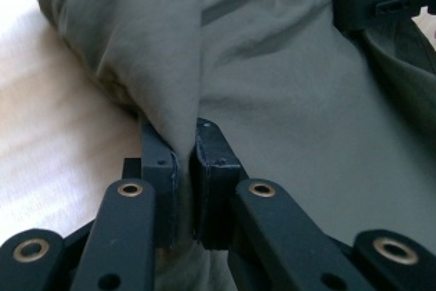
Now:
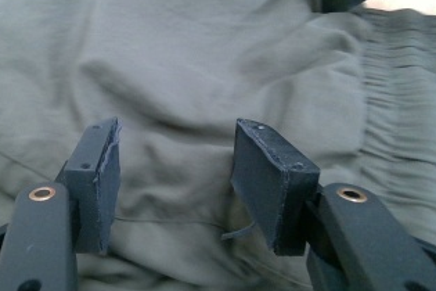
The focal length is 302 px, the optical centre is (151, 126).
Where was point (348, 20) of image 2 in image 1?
moved
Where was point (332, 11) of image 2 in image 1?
moved
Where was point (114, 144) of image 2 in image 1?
moved
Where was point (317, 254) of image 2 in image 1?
on the gripper
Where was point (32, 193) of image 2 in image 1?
on the gripper
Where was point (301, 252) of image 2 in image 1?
on the gripper
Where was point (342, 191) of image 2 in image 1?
on the gripper
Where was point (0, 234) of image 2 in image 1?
on the gripper
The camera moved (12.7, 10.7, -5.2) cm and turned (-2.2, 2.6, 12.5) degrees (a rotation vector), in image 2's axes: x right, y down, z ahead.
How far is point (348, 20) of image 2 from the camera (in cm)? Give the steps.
In image 1: it moved, so can't triangulate
Depth by eye ≈ 18.0 cm
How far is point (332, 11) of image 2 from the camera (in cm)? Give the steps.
In image 1: it moved, so can't triangulate
Depth by eye ≈ 17.9 cm
